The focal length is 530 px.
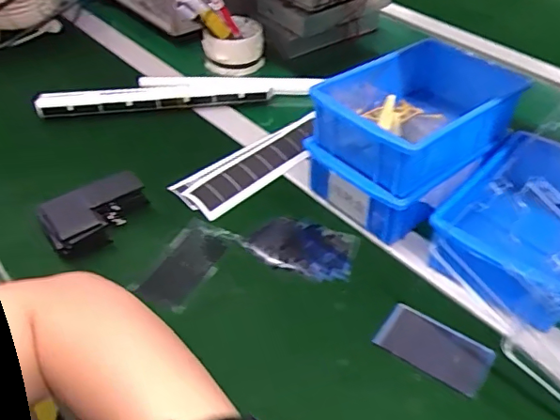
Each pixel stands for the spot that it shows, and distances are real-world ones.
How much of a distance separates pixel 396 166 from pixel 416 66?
0.180 metres

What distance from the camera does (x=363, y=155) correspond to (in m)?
0.502

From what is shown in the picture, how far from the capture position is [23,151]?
2.194 ft

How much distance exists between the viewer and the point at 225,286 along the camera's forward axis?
0.485 meters

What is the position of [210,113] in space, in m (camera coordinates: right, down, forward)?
(-0.091, -0.127, 0.699)

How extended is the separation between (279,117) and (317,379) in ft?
1.361

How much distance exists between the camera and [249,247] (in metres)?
0.531

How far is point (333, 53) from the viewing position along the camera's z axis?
2.851 feet

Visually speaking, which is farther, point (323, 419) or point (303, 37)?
point (303, 37)

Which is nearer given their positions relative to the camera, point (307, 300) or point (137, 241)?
point (307, 300)

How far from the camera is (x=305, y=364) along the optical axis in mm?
434

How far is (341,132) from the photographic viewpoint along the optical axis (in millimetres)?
498

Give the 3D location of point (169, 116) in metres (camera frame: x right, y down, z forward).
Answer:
(-0.143, -0.120, 0.693)

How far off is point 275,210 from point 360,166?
112 millimetres

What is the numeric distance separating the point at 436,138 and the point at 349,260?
0.147 meters

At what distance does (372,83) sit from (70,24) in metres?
0.536

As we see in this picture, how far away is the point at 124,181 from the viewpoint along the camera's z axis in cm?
54.2

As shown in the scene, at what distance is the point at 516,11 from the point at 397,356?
0.814 meters

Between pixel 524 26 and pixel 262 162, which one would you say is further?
pixel 524 26

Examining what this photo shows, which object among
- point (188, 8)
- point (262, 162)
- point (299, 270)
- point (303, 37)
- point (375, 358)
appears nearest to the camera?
point (375, 358)

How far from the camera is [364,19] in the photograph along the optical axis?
85.5 cm

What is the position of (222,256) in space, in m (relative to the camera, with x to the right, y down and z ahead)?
(-0.057, 0.046, 0.530)

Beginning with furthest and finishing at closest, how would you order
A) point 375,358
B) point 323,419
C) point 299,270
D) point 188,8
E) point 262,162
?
point 188,8, point 262,162, point 299,270, point 375,358, point 323,419
